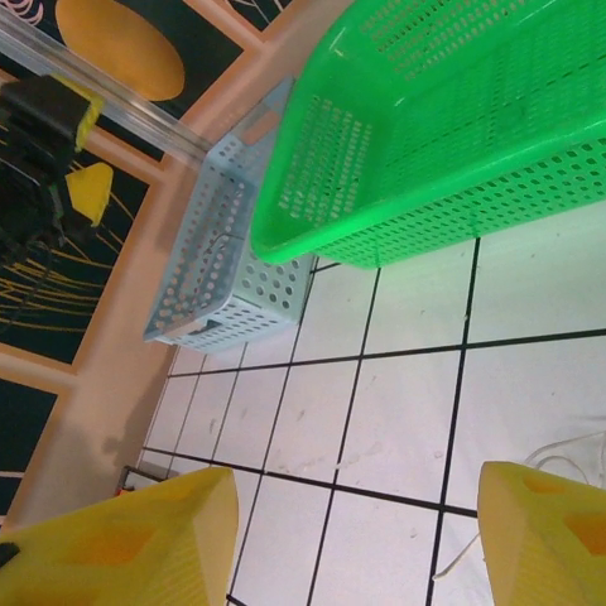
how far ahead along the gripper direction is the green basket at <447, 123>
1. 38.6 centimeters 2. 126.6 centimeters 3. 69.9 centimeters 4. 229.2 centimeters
1. 38.6 centimeters
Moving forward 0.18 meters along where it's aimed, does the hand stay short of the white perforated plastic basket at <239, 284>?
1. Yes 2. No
1. Yes
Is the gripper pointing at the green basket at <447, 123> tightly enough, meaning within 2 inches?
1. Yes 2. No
2. No
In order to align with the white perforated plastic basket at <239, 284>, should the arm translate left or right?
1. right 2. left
2. left
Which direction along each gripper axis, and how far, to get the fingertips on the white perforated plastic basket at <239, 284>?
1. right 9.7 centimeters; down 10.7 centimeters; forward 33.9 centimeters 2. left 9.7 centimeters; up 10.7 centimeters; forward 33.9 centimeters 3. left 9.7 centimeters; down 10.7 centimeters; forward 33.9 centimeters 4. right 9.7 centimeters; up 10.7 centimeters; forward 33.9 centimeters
3. left 9.7 centimeters; down 10.7 centimeters; forward 33.9 centimeters
